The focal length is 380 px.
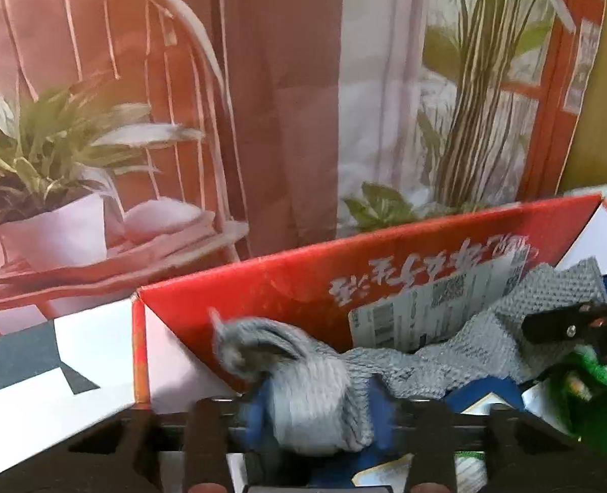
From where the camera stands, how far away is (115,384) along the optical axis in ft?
0.858

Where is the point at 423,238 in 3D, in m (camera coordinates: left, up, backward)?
(-0.061, 0.005, -0.186)

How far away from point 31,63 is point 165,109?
0.460 feet

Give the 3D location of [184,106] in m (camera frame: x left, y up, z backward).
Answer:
(0.109, 0.130, -0.319)

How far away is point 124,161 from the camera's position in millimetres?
332

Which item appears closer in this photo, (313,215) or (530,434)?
(530,434)

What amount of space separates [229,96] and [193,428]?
31.1cm

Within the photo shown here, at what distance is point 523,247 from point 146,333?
222 millimetres

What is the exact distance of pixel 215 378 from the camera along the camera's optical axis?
0.650 feet

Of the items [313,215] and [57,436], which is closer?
[57,436]

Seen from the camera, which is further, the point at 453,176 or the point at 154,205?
the point at 453,176

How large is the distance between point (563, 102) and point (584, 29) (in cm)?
12.1

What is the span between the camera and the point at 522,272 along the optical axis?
0.231 m

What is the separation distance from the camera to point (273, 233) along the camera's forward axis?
449 mm

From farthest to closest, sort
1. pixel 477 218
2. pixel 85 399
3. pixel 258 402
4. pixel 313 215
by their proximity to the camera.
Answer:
pixel 313 215 > pixel 85 399 > pixel 477 218 > pixel 258 402

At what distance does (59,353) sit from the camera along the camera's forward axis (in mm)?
284

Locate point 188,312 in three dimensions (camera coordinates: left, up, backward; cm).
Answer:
(5.4, -3.0, -17.0)

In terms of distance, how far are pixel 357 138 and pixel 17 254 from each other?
0.409 m

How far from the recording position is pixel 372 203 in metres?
0.462

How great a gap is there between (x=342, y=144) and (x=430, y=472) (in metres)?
0.371

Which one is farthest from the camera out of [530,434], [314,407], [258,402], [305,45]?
[305,45]

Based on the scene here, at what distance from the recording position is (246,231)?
1.430 ft

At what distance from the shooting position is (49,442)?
22.1cm
